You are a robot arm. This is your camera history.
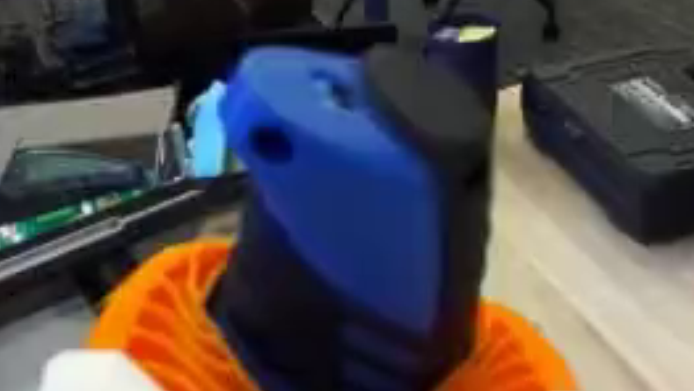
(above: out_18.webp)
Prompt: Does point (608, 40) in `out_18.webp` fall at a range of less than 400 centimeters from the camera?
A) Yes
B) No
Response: A

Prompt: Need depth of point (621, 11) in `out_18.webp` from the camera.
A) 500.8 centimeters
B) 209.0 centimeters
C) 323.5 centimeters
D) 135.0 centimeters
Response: C

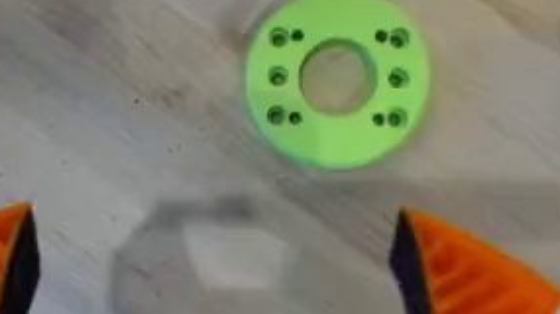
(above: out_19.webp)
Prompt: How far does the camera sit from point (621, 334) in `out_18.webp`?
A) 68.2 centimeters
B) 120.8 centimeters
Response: A

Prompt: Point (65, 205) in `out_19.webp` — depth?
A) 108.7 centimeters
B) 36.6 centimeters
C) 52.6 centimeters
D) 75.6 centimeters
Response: B

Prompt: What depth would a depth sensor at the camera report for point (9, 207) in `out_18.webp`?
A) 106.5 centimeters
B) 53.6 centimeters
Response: A

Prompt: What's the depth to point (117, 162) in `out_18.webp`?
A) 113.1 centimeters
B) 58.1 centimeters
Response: A

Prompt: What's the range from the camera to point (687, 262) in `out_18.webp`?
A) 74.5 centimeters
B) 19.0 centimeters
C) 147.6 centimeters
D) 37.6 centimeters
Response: A

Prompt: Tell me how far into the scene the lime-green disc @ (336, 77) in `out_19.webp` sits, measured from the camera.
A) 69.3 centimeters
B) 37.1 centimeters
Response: B

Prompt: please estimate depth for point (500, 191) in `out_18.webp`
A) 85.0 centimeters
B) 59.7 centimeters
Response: A

